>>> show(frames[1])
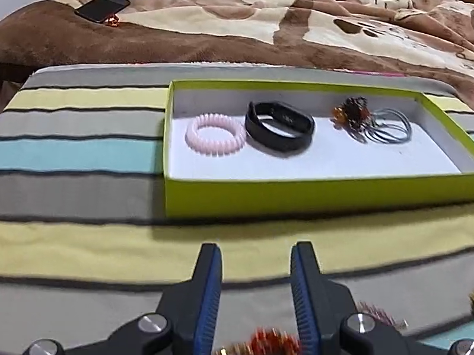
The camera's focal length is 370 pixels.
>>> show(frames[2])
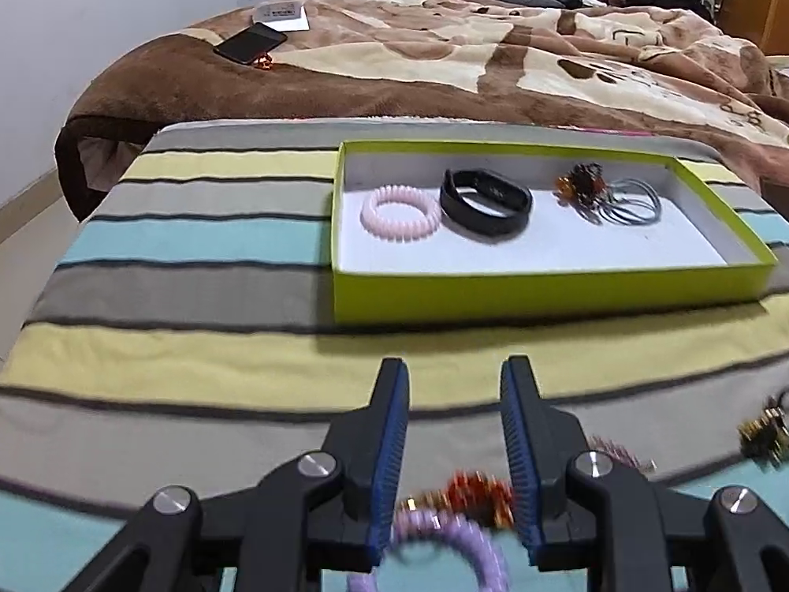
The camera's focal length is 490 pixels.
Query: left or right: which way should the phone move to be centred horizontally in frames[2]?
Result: right
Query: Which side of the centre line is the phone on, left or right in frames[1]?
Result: left
